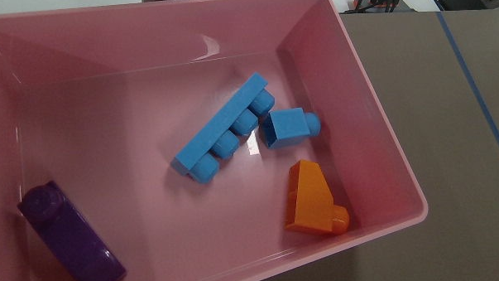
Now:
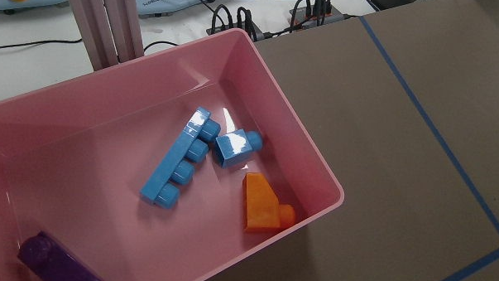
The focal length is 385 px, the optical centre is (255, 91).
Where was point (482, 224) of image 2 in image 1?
out of view
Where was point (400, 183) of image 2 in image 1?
[465, 206]
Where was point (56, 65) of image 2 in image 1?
[89, 0]
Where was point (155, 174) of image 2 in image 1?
[195, 140]
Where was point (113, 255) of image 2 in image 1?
[130, 226]
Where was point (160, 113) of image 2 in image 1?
[205, 72]
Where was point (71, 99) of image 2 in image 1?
[113, 31]
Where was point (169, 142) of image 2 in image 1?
[211, 107]
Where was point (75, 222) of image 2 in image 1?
[91, 178]
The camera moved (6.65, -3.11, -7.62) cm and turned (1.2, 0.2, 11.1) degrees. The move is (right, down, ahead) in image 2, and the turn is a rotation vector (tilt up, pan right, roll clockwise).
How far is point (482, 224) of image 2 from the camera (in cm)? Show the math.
Match in image 1: out of view, so can't triangulate
Depth: about 50.5 cm
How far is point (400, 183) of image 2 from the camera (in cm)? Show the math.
Match in image 1: (465, 206)
Lens distortion: small
Without the rotation = (465, 206) rotated by (-1.2, -0.2, -11.1) degrees = (483, 172)
Parallax in x = 483 - 400 = 83 px
Pixels from centre = 483 - 255 = 228 px
Depth = (focal length * move right - pixels from centre * move ahead) / parallax = (385 * 6.65 - 228 * (-7.62)) / 83 = (2560.25 - (-1737.36)) / 83 = 4297.61 / 83 = 51.8 cm
